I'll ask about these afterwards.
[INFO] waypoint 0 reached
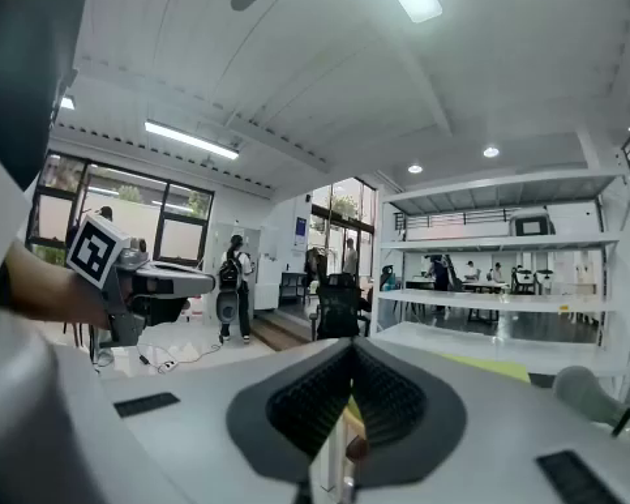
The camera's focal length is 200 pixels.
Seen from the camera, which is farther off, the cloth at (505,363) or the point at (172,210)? the point at (172,210)
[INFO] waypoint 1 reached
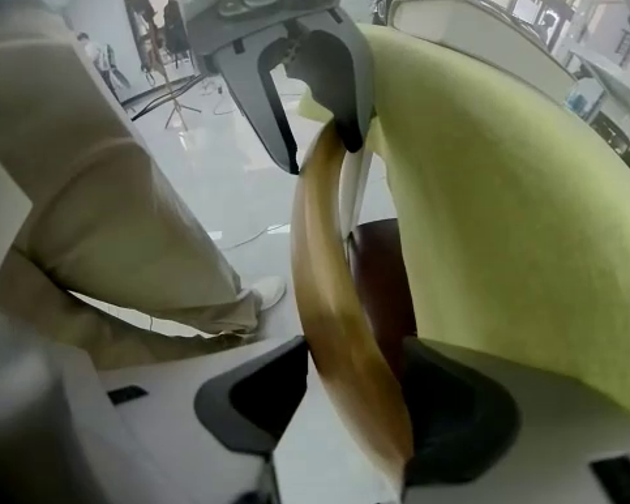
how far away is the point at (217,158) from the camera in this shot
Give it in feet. 4.6 ft
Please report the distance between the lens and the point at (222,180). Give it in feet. 4.2 ft
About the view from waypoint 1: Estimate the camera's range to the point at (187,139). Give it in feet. 5.2 ft
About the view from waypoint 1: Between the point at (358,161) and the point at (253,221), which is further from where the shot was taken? the point at (253,221)
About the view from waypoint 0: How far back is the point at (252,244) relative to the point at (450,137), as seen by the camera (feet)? 8.0 ft
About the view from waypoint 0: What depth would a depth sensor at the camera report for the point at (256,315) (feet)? 13.6 ft
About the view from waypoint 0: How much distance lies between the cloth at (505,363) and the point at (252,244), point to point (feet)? 13.6 ft
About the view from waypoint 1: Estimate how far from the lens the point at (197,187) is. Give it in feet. 4.2 ft
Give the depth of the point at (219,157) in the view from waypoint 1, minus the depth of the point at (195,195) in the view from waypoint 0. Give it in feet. -8.5 ft
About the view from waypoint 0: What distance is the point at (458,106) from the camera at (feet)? 4.5 ft
